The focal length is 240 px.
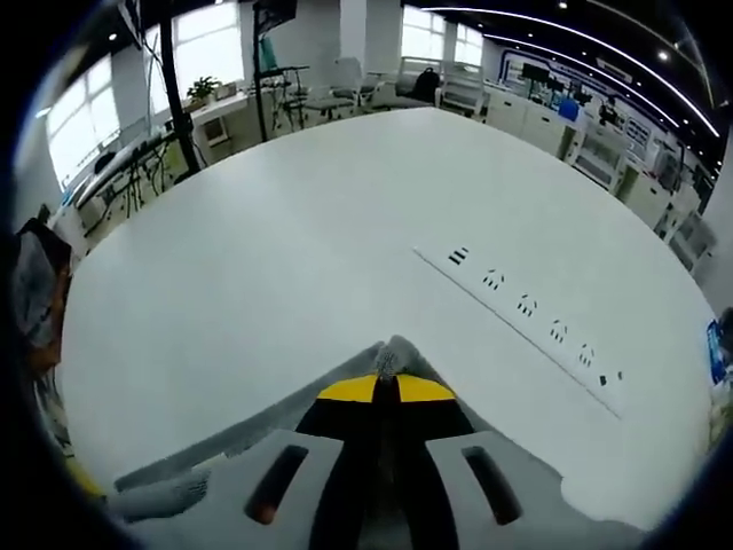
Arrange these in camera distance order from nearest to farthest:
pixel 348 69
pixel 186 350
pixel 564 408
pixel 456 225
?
pixel 564 408, pixel 186 350, pixel 456 225, pixel 348 69

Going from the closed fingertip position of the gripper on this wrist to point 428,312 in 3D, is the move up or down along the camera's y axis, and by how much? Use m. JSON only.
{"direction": "up", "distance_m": 0.020}

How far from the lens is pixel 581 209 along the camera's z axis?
0.327 meters

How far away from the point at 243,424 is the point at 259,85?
1.773 metres

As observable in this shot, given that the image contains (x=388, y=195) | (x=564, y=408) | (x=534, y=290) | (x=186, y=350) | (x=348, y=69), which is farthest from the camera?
(x=348, y=69)

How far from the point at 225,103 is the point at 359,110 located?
224.7cm

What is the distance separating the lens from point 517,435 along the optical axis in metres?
0.121

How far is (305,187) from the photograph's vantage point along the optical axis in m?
0.312

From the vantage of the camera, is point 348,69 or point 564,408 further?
point 348,69

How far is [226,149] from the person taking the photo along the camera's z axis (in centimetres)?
240.6

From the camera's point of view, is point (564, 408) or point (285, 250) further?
point (285, 250)

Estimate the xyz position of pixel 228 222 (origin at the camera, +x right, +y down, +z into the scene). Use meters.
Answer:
(-0.192, -0.058, 0.264)

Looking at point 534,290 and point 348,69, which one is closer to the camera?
point 534,290

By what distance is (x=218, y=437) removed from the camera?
113 millimetres

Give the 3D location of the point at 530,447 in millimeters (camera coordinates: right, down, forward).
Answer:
(110, 130, 113)

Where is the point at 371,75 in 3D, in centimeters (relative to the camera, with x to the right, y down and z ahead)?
(-10.3, -271.8, 260.9)

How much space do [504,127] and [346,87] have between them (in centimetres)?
198.7

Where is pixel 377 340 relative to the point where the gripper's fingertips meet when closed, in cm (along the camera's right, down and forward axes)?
(-1.2, -0.2, 4.6)

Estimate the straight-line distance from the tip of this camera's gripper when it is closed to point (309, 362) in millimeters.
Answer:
71

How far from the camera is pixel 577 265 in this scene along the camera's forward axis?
0.232 metres

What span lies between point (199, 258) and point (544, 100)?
6.155 m

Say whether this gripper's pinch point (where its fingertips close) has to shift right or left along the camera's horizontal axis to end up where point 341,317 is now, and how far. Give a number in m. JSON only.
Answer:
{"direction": "left", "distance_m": 0.040}

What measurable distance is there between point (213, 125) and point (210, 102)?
1142 mm

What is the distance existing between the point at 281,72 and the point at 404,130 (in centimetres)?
130.6

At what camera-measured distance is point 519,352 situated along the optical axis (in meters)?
0.165

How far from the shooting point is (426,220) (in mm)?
268

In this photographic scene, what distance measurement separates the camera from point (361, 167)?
0.351 metres
